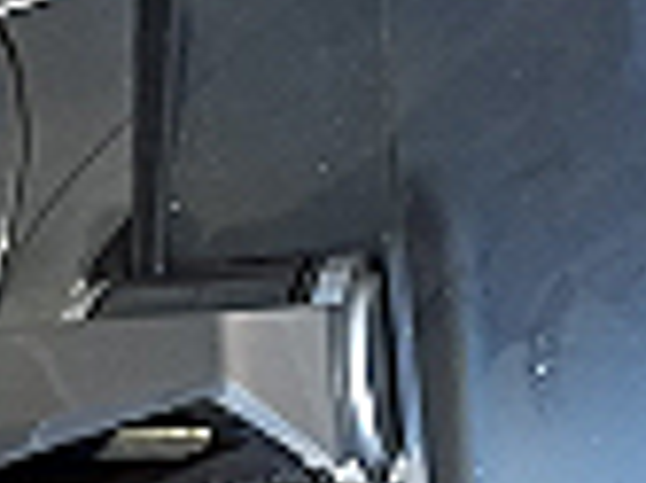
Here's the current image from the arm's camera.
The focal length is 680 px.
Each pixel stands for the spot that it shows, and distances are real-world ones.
Between pixel column 50, row 35 and pixel column 393, row 66, how far is it?
Best guess: 28.1 cm.
Which is farther away in this picture, pixel column 393, row 66 or pixel column 50, row 35?
Pixel column 50, row 35 is deeper.
Assess if pixel column 276, row 346 is at a larger distance from the camera than pixel column 548, row 27.
no
Measure pixel column 276, row 346 to pixel column 73, row 66, straight line.
Roughly 35.2 cm.
Do you think pixel column 572, row 175 or pixel column 73, row 66 is closer to the camera?
The nearer one is pixel column 572, row 175.
How much distance separates the camera from pixel column 42, row 97?
Approximately 53.6 cm.
Distance from pixel column 42, row 97 to pixel column 548, row 27?
About 37.3 cm, straight-line.
